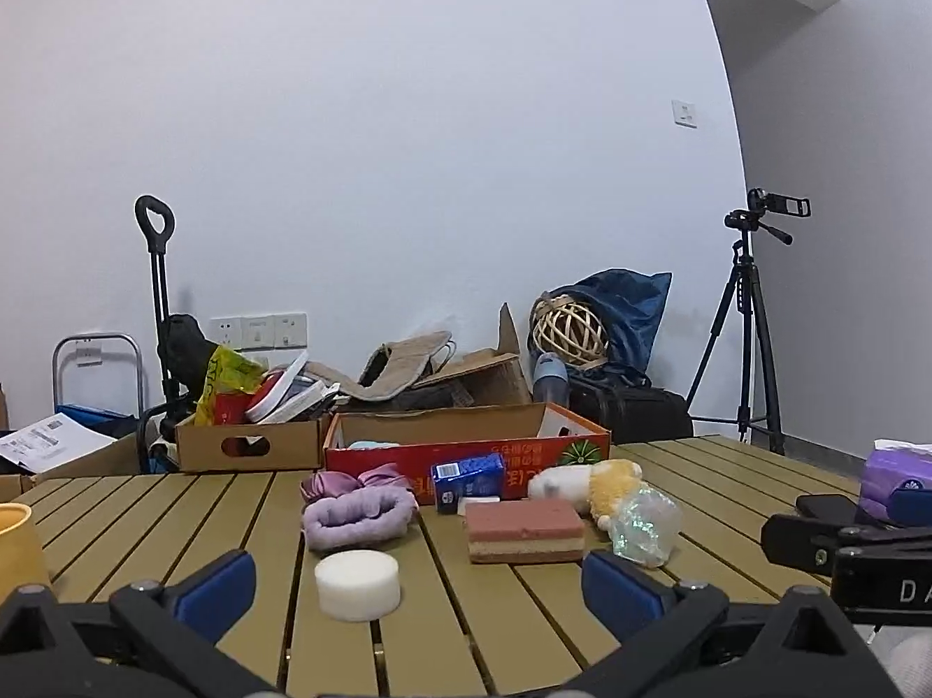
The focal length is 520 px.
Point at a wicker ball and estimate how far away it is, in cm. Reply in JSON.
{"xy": [564, 327], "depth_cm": 121.3}
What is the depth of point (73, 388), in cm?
124.3
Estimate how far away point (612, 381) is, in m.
1.163
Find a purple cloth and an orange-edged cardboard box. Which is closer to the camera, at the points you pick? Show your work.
Purple cloth: at (324, 485), depth ≈ 49.5 cm
Orange-edged cardboard box: at (572, 441), depth ≈ 57.8 cm
Compare the depths: 49.5 < 57.8
Closer: purple cloth
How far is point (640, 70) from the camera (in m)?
1.256
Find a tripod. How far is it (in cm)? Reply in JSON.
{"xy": [743, 277], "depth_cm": 110.4}
